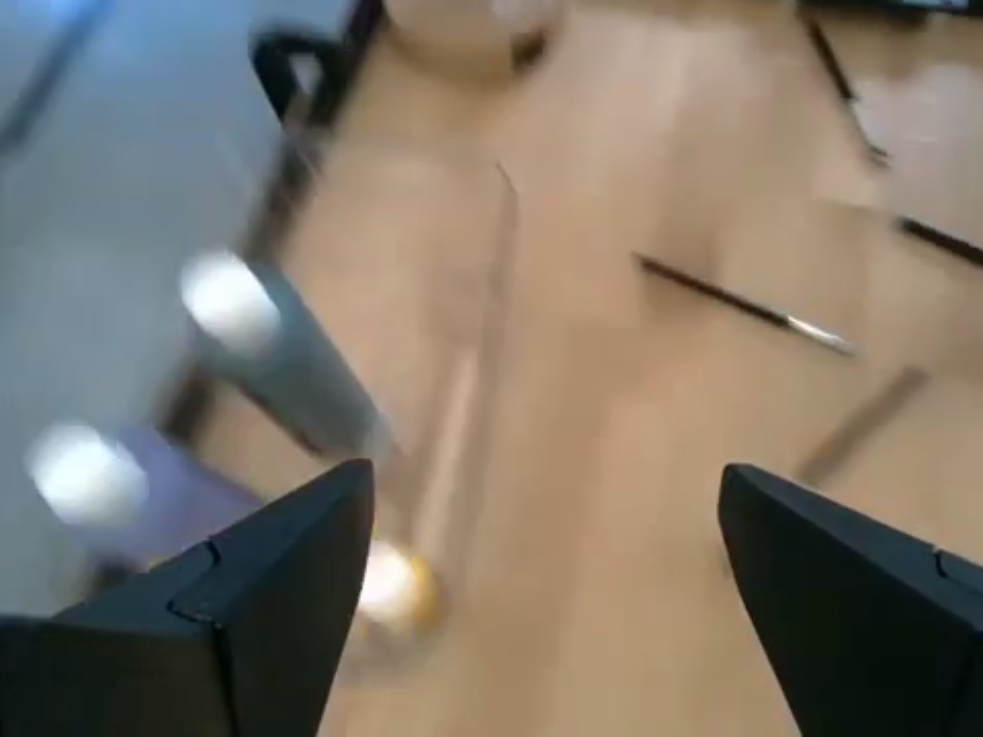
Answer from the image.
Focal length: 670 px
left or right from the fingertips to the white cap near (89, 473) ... Left
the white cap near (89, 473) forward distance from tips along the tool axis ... 103 mm
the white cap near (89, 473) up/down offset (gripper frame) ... Down by 53 mm
